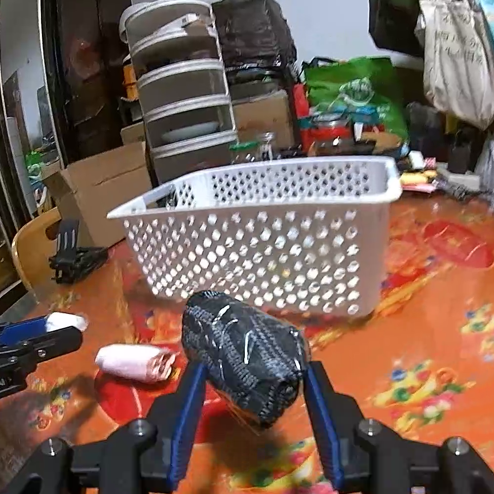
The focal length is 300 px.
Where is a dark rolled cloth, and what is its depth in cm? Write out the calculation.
Location: (243, 353)
Edge pixels: (220, 396), (260, 310)
Size in the image = √((260 - 220)² + (396 - 310)²) = 95 px
Real size ≈ 4.0 cm
Distance = focal length · real size / size in the image = 300 · 4.0 / 95 = 12.6 cm
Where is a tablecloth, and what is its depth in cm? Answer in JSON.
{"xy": [479, 395], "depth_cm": 17.6}
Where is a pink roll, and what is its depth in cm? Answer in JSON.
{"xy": [134, 363], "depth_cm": 23.6}
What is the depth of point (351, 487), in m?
0.061
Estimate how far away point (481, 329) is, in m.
0.231
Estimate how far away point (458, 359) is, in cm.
21.2
